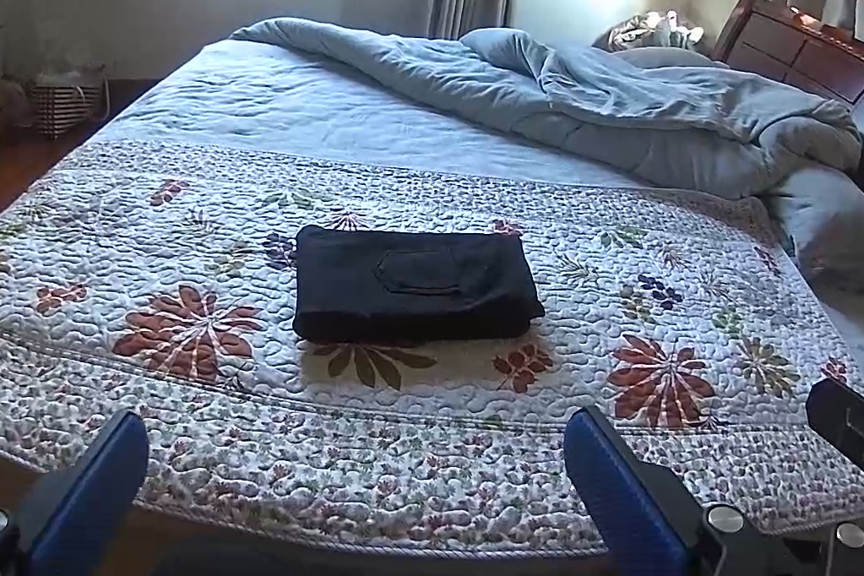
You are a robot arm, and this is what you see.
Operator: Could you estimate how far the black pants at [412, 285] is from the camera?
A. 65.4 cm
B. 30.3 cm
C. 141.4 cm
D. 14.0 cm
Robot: A
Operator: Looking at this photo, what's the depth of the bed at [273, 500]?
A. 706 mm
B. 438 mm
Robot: B
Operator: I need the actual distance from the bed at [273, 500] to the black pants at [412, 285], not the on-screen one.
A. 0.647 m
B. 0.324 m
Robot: B
